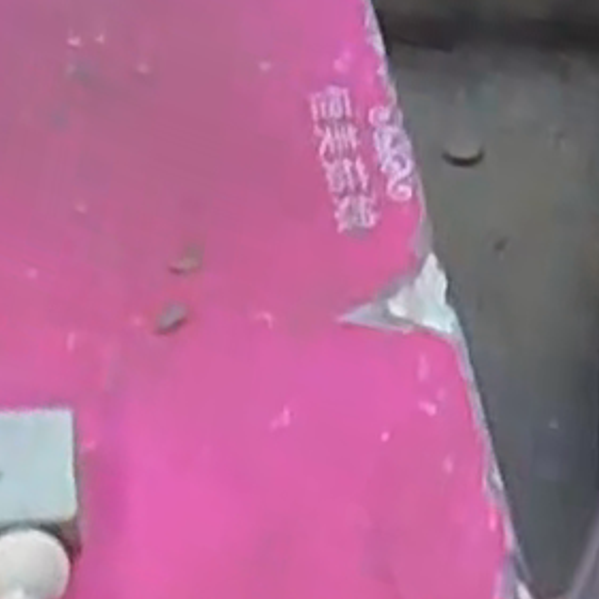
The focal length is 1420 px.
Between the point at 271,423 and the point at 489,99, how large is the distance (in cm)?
102.9

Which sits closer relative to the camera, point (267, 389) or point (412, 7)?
point (267, 389)

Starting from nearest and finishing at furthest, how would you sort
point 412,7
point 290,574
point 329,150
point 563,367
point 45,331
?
point 290,574 → point 45,331 → point 329,150 → point 563,367 → point 412,7

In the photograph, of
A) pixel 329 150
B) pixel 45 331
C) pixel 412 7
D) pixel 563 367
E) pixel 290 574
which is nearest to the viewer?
pixel 290 574

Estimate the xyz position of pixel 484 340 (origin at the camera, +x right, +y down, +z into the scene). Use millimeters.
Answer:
(154, 33, 1190)

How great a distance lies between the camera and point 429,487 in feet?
1.209

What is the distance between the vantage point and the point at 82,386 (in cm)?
38.4

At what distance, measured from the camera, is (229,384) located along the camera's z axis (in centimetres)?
38.2

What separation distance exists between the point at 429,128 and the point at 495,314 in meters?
0.213

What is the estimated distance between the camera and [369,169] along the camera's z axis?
43.1 centimetres

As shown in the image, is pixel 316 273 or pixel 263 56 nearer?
pixel 316 273

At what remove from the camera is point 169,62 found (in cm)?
45.6

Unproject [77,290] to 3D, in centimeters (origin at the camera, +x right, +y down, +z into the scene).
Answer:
(-6.2, -0.2, 39.9)

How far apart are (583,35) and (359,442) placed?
1108 millimetres

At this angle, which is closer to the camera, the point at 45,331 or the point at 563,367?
the point at 45,331

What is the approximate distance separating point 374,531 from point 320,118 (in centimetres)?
14.2

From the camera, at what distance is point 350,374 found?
0.384m

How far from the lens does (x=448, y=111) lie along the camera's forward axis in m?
1.345

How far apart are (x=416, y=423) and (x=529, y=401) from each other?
0.791 m

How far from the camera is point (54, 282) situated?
401 mm

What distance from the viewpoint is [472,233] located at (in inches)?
49.96

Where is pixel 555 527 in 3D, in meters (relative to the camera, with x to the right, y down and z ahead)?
(0.198, 0.175, 1.119)

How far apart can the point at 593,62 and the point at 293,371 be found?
1095mm
